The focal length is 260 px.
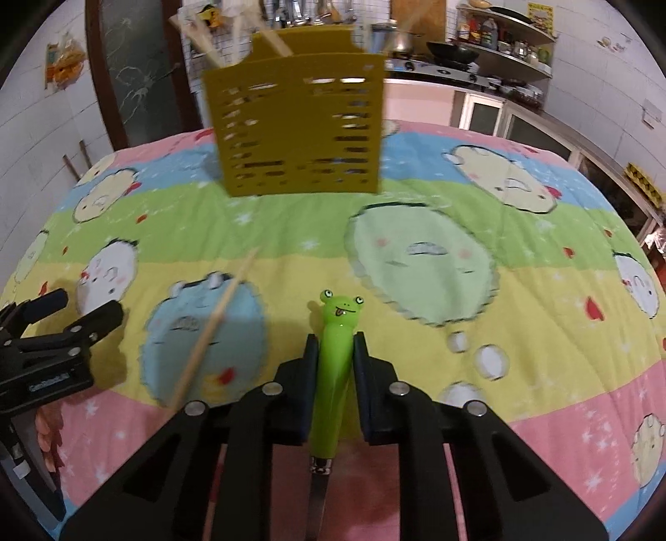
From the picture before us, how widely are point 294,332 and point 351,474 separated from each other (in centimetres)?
8.4

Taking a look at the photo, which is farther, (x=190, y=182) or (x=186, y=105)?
(x=186, y=105)

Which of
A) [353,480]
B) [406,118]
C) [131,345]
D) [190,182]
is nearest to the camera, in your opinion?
[353,480]

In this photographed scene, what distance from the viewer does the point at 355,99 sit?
0.545 ft

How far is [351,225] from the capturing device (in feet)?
0.634

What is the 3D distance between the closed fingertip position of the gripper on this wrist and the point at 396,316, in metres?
0.041

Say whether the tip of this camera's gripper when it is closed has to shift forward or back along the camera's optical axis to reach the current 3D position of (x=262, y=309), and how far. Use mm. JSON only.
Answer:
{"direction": "forward", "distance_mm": 22}

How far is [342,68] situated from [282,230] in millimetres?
137

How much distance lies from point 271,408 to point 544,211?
1.011ft

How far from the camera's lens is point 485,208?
0.210 meters

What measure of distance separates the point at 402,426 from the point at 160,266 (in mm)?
206

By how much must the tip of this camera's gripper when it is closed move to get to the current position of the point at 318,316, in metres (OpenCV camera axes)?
(-0.010, -0.012, 0.019)

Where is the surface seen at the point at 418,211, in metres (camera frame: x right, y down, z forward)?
(0.071, -0.052, 0.205)

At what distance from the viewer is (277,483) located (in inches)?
3.51

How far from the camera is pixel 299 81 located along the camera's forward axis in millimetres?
155

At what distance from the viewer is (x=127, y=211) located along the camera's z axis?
0.233 m

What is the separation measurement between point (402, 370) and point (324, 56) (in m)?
0.216

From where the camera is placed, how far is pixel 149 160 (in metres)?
0.324

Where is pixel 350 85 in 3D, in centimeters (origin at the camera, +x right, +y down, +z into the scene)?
(1.3, -14.3, 15.8)

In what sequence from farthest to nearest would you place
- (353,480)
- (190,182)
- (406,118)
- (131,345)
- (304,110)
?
(406,118), (190,182), (304,110), (131,345), (353,480)

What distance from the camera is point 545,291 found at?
5.85 inches

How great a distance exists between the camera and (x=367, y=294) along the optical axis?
6.16 inches

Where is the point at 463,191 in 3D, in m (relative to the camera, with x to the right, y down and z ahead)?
(0.132, -0.083, 0.227)

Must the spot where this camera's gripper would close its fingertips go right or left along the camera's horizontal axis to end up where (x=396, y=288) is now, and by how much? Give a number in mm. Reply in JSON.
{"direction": "right", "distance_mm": 38}

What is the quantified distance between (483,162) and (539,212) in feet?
0.340

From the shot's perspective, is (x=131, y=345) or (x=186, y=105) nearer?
(x=131, y=345)
